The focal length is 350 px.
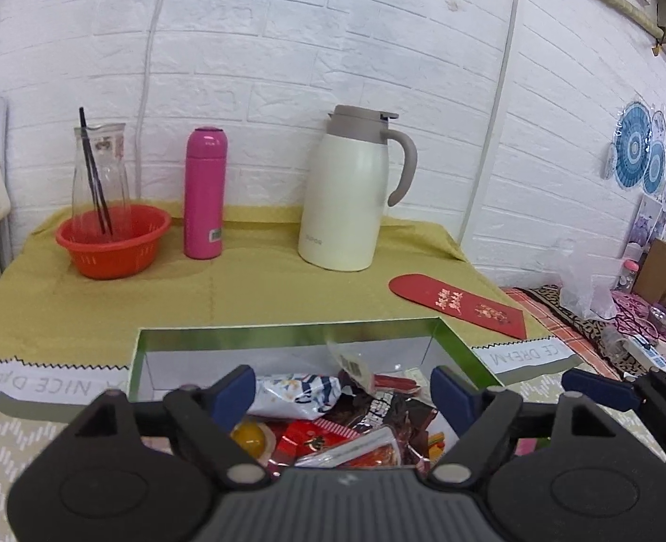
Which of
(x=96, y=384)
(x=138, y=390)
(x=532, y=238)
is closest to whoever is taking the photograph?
(x=138, y=390)

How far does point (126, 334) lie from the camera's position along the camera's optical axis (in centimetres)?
32.9

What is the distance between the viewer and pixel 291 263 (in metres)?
0.56

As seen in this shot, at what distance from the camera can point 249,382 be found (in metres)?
0.13

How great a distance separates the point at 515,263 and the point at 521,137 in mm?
336

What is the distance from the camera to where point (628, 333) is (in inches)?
26.46

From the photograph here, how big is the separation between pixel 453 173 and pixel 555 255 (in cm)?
47.4

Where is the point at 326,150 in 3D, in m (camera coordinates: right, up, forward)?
(-0.011, 0.183, 0.512)

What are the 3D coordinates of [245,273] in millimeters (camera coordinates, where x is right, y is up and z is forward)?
(-129, -3, 504)

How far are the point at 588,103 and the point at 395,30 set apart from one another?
0.60 meters

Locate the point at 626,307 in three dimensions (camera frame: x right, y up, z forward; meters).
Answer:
(0.972, -0.109, 0.864)

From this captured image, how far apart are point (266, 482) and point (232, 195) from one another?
1.890 feet

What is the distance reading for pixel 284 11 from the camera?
0.46 m

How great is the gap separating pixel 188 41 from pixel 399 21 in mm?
363

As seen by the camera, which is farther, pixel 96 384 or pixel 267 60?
pixel 267 60

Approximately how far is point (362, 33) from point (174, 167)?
1.291 ft

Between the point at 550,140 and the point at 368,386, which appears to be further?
the point at 550,140

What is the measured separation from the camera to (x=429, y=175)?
0.67m

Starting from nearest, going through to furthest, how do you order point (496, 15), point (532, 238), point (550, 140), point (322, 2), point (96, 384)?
1. point (96, 384)
2. point (322, 2)
3. point (496, 15)
4. point (550, 140)
5. point (532, 238)

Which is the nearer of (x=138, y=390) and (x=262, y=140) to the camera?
(x=138, y=390)

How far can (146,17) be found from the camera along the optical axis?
0.39 m

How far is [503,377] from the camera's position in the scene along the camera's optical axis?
1.199 feet

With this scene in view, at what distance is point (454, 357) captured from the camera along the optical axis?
1.015 ft
